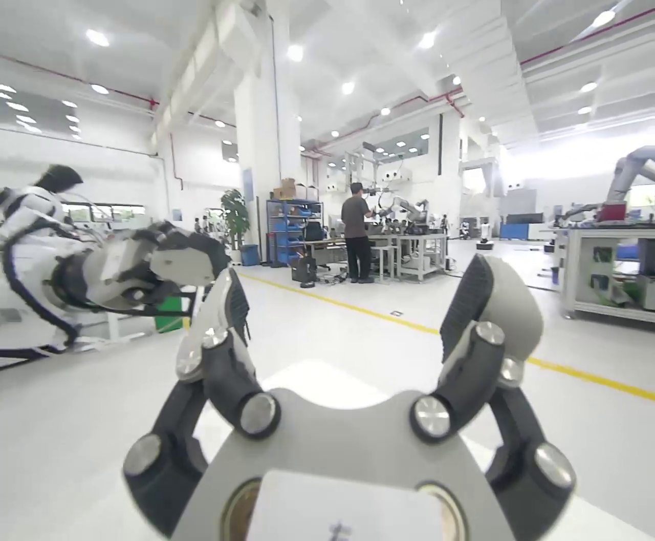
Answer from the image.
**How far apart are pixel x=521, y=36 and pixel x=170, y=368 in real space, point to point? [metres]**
7.12

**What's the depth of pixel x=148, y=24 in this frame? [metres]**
3.88

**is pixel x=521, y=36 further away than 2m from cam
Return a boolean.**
true

